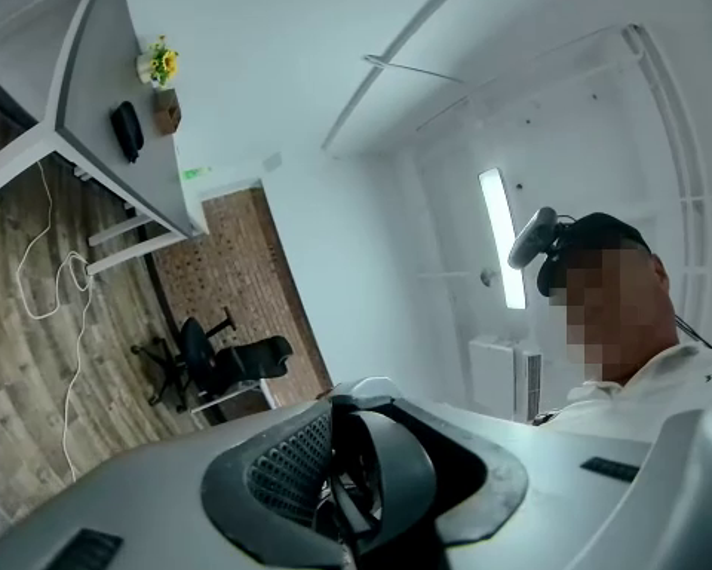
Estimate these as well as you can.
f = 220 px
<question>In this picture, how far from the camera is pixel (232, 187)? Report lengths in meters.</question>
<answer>2.097 m</answer>
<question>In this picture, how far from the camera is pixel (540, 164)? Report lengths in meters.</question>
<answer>1.471 m</answer>
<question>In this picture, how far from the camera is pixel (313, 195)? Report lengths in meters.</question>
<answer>2.351 m</answer>
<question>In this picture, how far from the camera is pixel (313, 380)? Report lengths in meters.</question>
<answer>2.576 m</answer>
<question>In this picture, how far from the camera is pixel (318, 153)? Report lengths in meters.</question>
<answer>2.339 m</answer>
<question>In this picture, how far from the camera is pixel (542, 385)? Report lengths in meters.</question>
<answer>1.875 m</answer>
